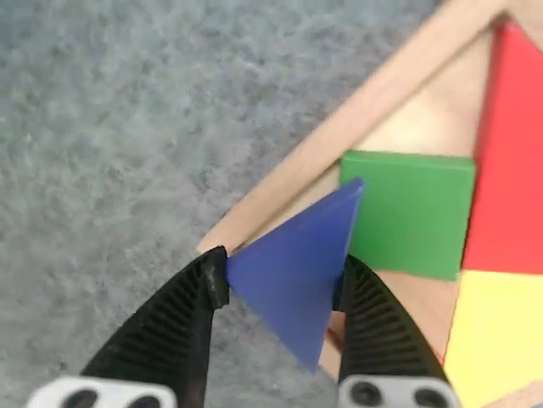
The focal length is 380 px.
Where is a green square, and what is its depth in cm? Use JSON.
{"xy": [414, 213], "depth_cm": 11.9}
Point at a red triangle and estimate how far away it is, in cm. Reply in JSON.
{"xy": [514, 144], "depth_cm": 10.8}
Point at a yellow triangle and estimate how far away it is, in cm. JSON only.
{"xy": [497, 336], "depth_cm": 13.4}
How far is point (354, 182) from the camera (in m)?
0.113
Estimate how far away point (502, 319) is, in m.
0.131
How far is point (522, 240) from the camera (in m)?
0.119
